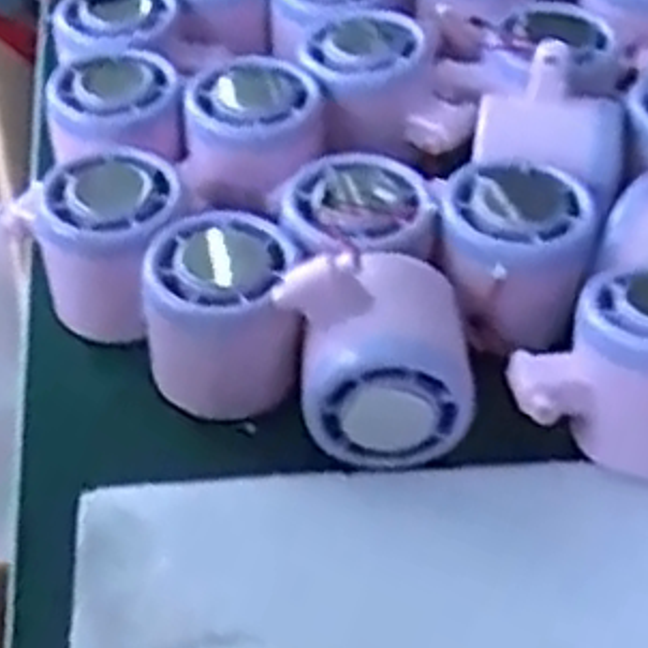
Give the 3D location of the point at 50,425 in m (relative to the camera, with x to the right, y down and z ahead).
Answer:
(-0.102, 0.038, 0.477)

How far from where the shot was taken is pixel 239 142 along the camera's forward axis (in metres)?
0.525

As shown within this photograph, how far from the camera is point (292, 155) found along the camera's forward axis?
528 mm

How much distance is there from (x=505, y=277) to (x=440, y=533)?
93 mm

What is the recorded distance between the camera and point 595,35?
1.879ft

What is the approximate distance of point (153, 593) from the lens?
1.348ft

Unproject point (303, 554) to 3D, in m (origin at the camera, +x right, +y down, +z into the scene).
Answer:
(-0.007, 0.075, 0.420)

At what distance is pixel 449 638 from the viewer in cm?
39.4

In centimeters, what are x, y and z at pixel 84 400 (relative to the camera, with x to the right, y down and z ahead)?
(-9.0, 2.9, 48.2)

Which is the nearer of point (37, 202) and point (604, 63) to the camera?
point (37, 202)

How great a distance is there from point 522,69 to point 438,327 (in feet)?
0.553

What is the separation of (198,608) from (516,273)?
15.7cm

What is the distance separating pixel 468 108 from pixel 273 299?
0.520 ft

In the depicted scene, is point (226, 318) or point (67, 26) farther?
point (67, 26)

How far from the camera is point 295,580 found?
0.414 m

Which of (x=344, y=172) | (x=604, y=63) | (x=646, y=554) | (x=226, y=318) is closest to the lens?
(x=646, y=554)

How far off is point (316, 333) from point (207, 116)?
13.5 cm

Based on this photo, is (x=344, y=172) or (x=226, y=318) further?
(x=344, y=172)

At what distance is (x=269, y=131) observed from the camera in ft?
1.714

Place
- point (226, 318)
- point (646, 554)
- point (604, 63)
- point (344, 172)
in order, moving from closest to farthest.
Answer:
1. point (646, 554)
2. point (226, 318)
3. point (344, 172)
4. point (604, 63)

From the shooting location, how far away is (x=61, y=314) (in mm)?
496

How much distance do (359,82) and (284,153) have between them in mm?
49

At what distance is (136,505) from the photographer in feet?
1.417
